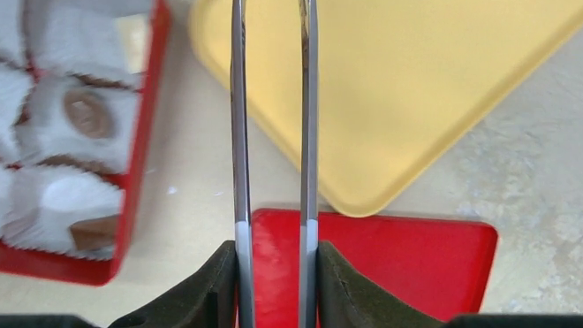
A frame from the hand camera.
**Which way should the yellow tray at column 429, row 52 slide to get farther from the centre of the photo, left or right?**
right

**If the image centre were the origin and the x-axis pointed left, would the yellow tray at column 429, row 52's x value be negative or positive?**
negative

